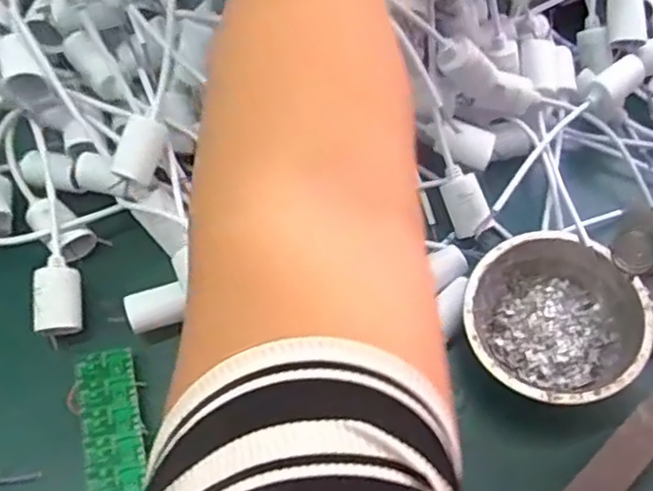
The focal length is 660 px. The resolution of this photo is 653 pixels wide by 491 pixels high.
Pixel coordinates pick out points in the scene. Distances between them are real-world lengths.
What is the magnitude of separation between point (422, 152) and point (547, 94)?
0.109 metres

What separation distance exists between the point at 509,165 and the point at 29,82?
0.345 m

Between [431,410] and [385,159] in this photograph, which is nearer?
[431,410]

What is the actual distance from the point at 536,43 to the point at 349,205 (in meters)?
0.367

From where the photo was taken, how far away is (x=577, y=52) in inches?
21.98

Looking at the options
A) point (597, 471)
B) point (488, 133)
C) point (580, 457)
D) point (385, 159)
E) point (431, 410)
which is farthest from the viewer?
point (488, 133)

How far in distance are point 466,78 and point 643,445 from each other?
288mm

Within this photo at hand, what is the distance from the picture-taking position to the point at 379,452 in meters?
0.164

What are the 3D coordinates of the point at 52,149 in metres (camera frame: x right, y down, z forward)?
(-0.196, -0.068, 0.536)

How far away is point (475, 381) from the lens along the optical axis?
0.455m

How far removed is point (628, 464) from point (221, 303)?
11.95 inches

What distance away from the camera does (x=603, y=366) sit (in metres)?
0.430

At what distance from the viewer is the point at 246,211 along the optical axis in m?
0.227

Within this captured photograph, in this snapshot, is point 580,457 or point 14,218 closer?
point 580,457

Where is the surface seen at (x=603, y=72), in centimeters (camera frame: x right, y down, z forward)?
(23.0, -14.3, 53.4)

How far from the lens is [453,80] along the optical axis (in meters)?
0.499

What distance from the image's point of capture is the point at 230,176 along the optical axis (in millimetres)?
230

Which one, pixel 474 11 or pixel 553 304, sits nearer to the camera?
pixel 553 304

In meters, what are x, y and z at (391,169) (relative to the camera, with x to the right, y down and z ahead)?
(0.025, -0.028, 0.250)

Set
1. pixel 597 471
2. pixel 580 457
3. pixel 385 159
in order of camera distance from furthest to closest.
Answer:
pixel 580 457, pixel 597 471, pixel 385 159

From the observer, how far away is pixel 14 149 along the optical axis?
0.555m

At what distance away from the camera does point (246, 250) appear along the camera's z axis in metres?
0.224

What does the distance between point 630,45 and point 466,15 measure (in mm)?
147
